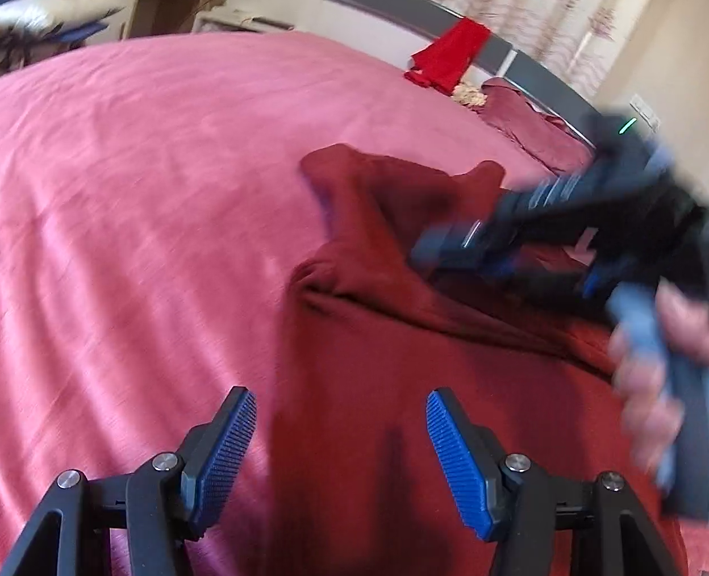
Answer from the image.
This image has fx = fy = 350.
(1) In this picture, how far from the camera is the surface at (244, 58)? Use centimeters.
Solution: 45.1 cm
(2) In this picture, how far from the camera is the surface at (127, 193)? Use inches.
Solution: 6.4 in
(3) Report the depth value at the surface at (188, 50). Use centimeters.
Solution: 40.4 cm
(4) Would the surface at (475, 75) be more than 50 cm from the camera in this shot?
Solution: yes
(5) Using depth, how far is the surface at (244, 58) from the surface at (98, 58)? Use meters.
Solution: 0.234 m
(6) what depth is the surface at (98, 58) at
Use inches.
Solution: 11.4 in
